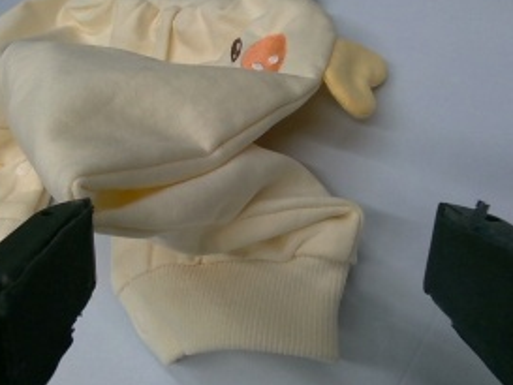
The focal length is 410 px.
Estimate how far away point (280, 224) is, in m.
0.141
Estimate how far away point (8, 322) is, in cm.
5.9
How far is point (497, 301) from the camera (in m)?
0.073
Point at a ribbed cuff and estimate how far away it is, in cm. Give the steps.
Position in the image: (245, 310)
Edge pixels: (129, 313), (337, 308)
Apparent span = √((337 − 129)² + (313 − 308)²) = 208 px
True span ≈ 7.9 cm
Distance from the camera = focal length × true span ÷ apparent span = 410 × 7.9 ÷ 208 = 15.6 cm
